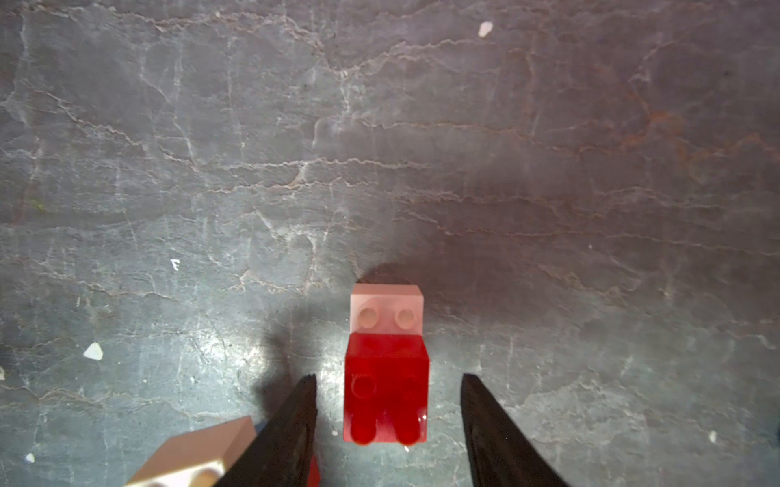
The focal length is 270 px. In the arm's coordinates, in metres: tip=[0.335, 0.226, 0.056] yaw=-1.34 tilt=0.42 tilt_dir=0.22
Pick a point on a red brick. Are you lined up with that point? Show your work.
Red brick: at (386, 370)
Spot straight below the gripper: (386, 388)
Error right in the image ≈ 0.000 m
Error up in the image ≈ 0.005 m
Image right, in the arm's axes = (cos(yaw), sin(yaw)) = (cos(-1.34), sin(-1.34)) = (0.229, -0.973)
Image up, in the arm's axes = (-sin(yaw), cos(yaw)) = (0.973, 0.229)
Move = error right × image right + error up × image up = 0.000 × (0.229, -0.973) + 0.005 × (0.973, 0.229) = (0.005, 0.001) m
Target = tip + move = (0.335, 0.226) + (0.005, 0.001) = (0.340, 0.227) m
Length of the move = √(0.005² + 0.001²) = 0.005 m
Lined up (within 0.02 m)? 0.005 < 0.02, so yes
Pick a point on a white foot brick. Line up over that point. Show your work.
White foot brick: at (386, 309)
Spot straight below the gripper: (386, 388)
Error right in the image ≈ 0.000 m
Error up in the image ≈ 0.021 m
Image right, in the arm's axes = (cos(yaw), sin(yaw)) = (cos(-1.34), sin(-1.34)) = (0.229, -0.973)
Image up, in the arm's axes = (-sin(yaw), cos(yaw)) = (0.973, 0.229)
Move = error right × image right + error up × image up = 0.000 × (0.229, -0.973) + 0.021 × (0.973, 0.229) = (0.020, 0.005) m
Target = tip + move = (0.335, 0.226) + (0.020, 0.005) = (0.355, 0.231) m
Length of the move = √(0.020² + 0.005²) = 0.021 m
Lined up already (within 0.02 m)? 0.021 ≥ 0.02, so no
